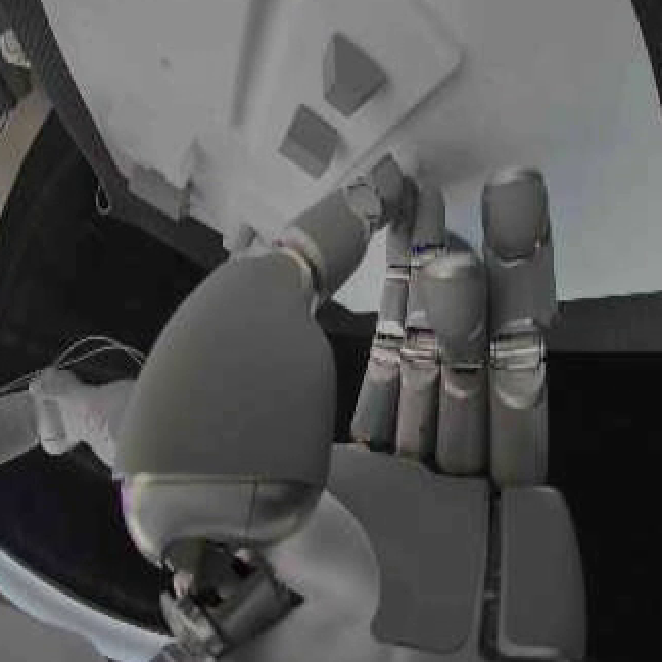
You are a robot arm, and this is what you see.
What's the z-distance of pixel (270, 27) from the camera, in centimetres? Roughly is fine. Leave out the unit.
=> 8
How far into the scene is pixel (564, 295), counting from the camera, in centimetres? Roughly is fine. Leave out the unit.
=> 15
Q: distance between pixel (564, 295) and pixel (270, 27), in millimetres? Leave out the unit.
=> 218
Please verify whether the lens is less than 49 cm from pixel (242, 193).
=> yes
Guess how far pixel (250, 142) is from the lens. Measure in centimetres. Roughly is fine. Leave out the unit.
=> 15
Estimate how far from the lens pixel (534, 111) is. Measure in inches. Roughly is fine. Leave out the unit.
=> 3
